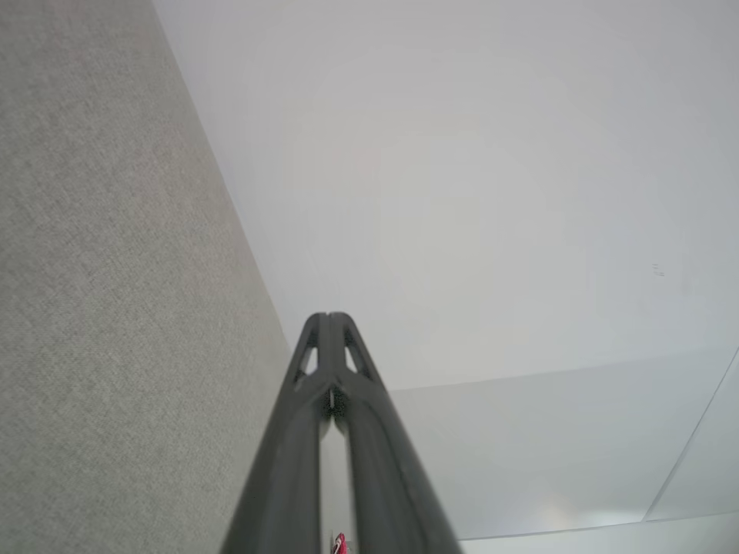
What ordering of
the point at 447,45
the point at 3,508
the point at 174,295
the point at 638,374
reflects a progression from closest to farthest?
the point at 3,508 < the point at 174,295 < the point at 447,45 < the point at 638,374

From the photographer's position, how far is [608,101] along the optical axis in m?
0.506

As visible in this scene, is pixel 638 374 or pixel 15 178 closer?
pixel 15 178

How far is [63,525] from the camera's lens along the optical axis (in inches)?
5.92

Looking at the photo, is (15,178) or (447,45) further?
(447,45)

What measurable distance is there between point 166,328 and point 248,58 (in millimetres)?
391

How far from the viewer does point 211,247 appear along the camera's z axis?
320 millimetres

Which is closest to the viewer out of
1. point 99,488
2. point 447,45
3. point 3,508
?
point 3,508

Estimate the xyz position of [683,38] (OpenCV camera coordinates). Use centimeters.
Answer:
(38.0, -28.9, 46.2)

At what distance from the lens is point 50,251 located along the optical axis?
0.519 ft

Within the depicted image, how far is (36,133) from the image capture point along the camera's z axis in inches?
6.24

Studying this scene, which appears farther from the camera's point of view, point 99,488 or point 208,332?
point 208,332

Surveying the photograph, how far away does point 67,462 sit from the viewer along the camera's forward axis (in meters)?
0.155

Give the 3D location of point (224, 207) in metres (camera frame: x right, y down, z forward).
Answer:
(-0.150, -0.071, 0.369)

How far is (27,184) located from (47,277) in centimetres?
4.4

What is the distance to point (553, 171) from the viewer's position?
0.559 metres

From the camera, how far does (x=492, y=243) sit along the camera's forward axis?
625 millimetres

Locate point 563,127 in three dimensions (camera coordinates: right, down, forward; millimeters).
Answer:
(260, -203, 525)

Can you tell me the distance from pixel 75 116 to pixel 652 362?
97.8cm

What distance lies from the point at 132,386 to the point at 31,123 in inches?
5.71

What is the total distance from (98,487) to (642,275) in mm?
772

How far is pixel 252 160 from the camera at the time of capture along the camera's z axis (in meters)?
0.534

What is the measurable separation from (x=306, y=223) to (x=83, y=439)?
46.2 cm
